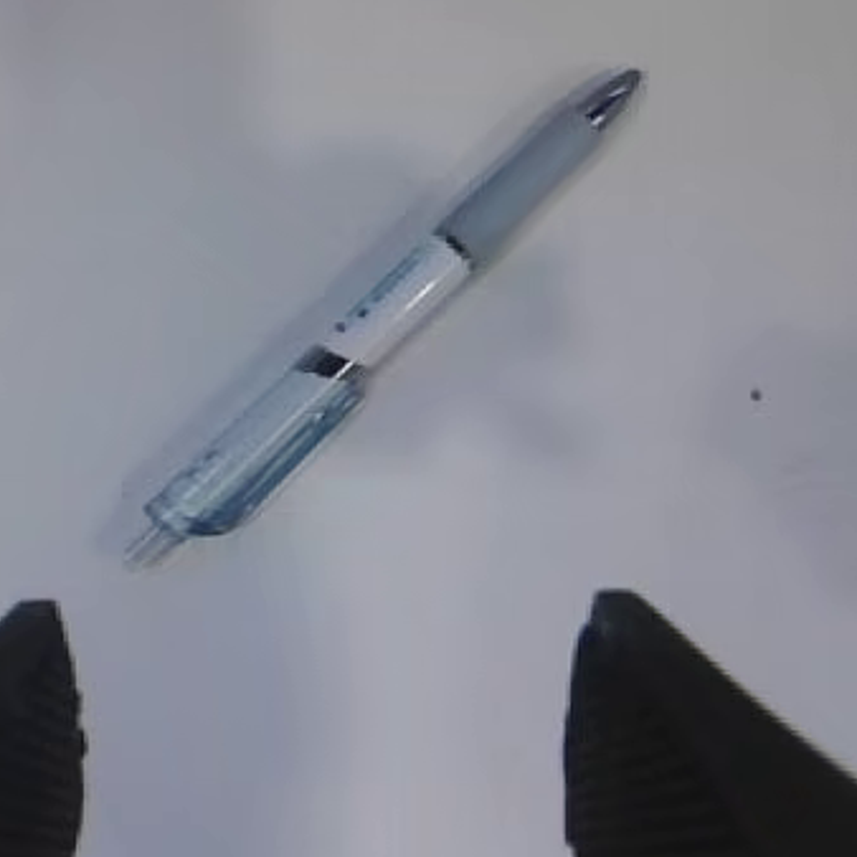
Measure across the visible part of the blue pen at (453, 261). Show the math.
Real span ≈ 14.4 cm
Opposite edges: (143, 564), (641, 79)
Apparent span = √((641 − 143)² + (564 − 79)²) = 695 px
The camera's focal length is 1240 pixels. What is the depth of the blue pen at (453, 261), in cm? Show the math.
Distance = focal length × real span / apparent span = 1240 × 14.4 / 695 = 25.7 cm
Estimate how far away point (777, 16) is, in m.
0.27
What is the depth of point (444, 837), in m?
0.25
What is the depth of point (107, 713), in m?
0.26
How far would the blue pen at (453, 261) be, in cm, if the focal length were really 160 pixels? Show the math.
Distance = focal length × real span / apparent span = 160 × 14.4 / 695 = 3.3 cm
